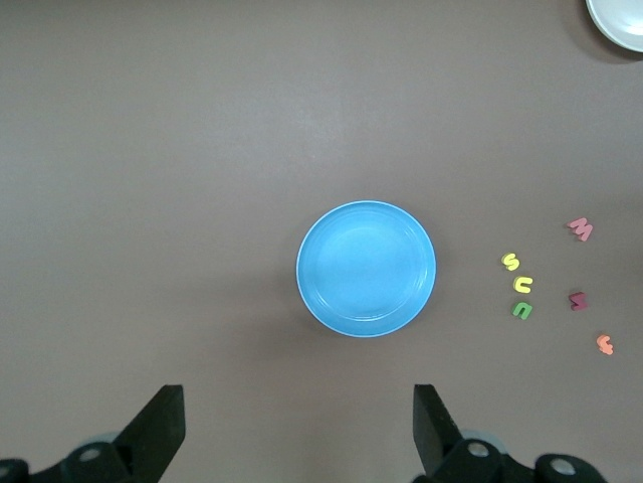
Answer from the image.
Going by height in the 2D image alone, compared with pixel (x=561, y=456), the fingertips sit higher.
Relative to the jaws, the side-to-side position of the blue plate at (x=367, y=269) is 7.1 cm right.
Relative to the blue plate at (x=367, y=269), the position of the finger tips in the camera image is lower.
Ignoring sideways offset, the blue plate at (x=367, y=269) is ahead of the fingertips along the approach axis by 40.5 cm.
